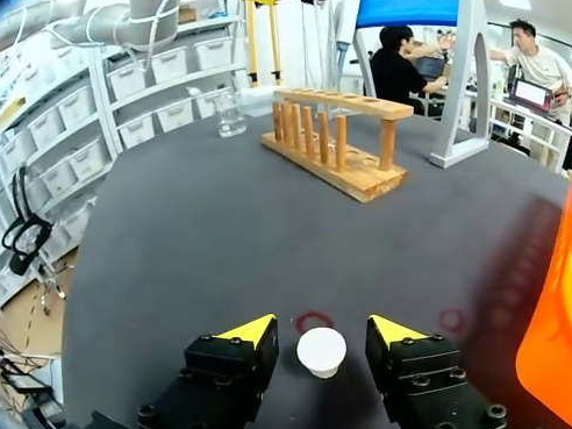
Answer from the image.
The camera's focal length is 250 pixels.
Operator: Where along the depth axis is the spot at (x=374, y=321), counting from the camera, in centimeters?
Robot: 9.0
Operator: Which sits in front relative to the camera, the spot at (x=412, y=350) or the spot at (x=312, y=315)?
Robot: spot at (x=412, y=350)
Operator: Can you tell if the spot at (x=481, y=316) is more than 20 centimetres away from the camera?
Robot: No
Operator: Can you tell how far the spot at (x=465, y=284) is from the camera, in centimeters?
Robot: 12.8
